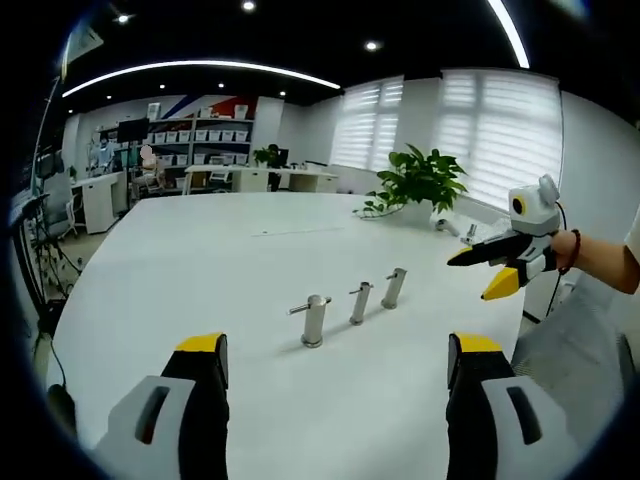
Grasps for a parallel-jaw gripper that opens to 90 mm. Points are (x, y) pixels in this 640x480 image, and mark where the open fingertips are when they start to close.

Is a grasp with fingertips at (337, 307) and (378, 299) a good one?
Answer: Yes

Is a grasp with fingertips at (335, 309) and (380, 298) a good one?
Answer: Yes

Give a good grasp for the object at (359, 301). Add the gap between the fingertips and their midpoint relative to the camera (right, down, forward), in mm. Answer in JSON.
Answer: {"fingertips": [[351, 296], [370, 311]], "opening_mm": 37, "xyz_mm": [34, 77, 268]}

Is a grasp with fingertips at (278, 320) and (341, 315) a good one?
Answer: Yes

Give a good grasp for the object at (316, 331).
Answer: [[269, 326], [343, 315]]

